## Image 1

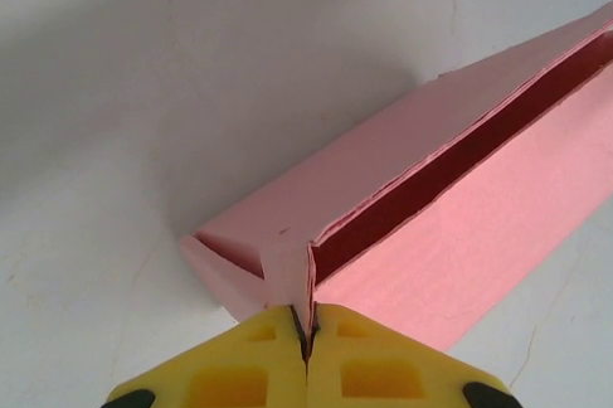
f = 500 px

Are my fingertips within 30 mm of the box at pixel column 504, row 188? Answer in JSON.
{"result": false}
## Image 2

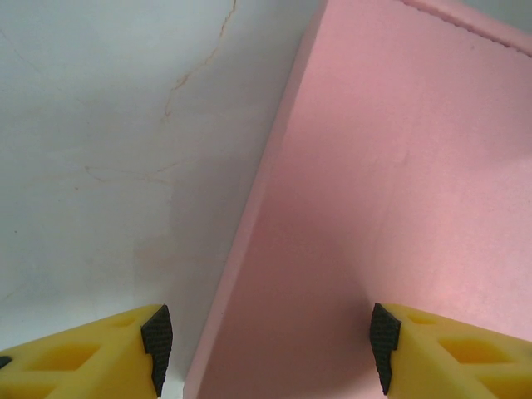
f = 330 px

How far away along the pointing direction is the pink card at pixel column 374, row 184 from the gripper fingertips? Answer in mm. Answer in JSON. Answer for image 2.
{"result_mm": 17}
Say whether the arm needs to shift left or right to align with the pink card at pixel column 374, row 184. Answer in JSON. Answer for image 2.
{"result": "right"}
